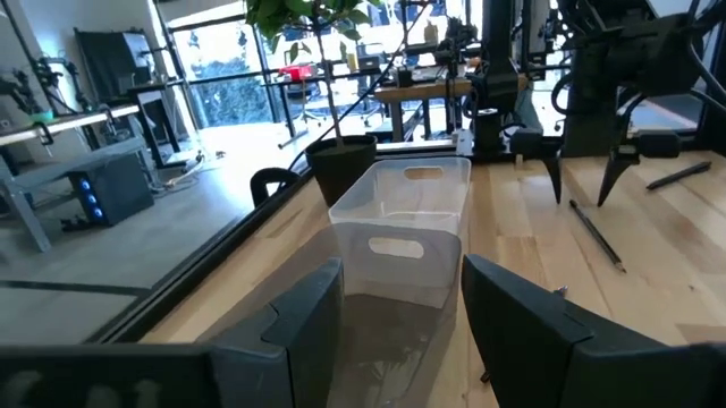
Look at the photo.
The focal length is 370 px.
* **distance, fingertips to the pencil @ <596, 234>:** 0.42 metres
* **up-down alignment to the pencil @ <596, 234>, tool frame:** 0.12 metres down
